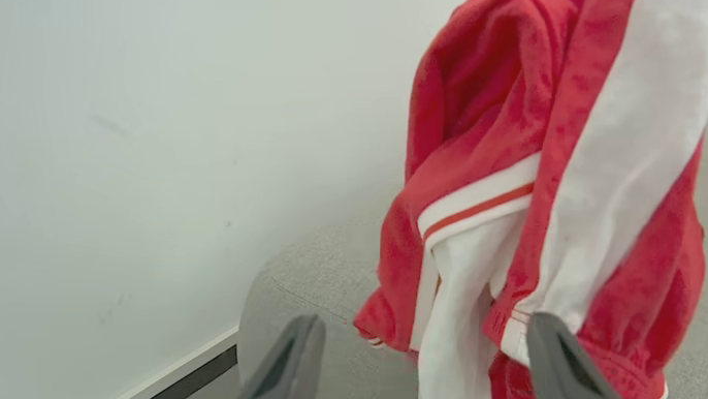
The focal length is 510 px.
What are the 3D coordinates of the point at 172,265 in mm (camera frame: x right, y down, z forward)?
(-253, 94, 735)

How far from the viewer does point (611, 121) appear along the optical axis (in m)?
0.152

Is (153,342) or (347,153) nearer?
(153,342)

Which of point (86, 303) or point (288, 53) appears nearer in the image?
point (86, 303)

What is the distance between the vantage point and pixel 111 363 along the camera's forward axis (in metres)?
0.693

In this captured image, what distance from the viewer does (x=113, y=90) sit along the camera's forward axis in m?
0.627

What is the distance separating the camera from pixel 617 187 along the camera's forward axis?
0.491 ft

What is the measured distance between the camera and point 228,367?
33.49 inches

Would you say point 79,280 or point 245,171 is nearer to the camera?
point 79,280

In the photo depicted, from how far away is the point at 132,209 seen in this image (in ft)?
2.205

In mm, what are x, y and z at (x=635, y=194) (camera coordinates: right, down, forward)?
(86, -2, 147)

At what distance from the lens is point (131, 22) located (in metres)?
0.626

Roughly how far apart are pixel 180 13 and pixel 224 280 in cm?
37.3

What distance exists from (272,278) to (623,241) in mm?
458

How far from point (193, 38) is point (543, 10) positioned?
0.587m

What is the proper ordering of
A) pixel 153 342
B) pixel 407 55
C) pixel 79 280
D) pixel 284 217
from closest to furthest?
pixel 79 280, pixel 153 342, pixel 284 217, pixel 407 55

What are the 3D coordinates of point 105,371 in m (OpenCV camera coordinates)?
(-0.336, 0.233, 0.689)

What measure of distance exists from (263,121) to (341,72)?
0.174 metres

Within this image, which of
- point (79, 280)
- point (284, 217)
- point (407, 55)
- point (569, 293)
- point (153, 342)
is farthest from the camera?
point (407, 55)

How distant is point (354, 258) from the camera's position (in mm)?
547

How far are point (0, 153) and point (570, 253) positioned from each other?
587mm

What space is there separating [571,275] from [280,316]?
0.406 metres

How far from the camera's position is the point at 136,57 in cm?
63.9
